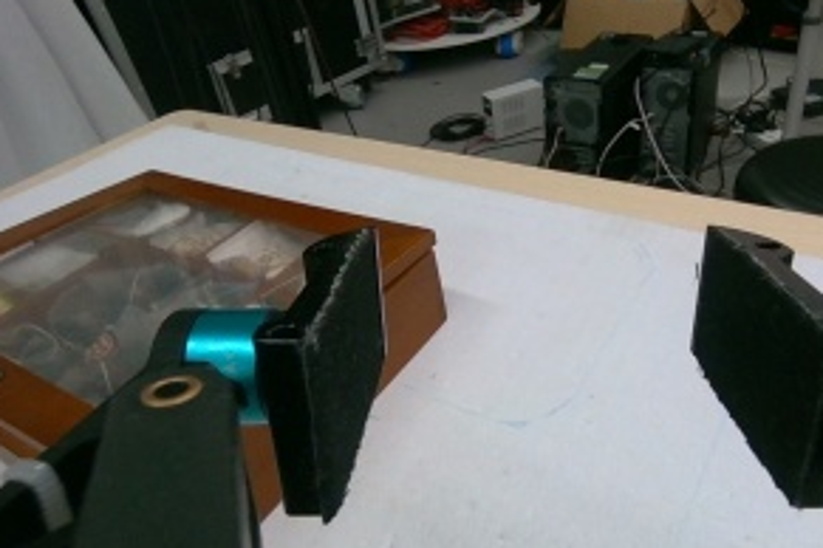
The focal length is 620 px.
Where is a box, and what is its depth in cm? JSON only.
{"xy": [634, 7], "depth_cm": 234.0}
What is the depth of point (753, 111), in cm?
204.7
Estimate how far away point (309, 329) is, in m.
0.078
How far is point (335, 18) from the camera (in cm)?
234.2
